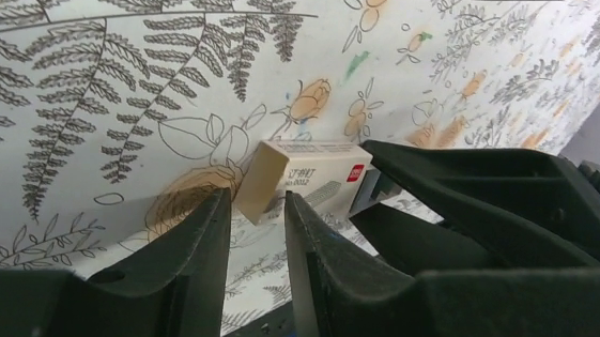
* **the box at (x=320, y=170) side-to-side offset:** 2 centimetres to the right
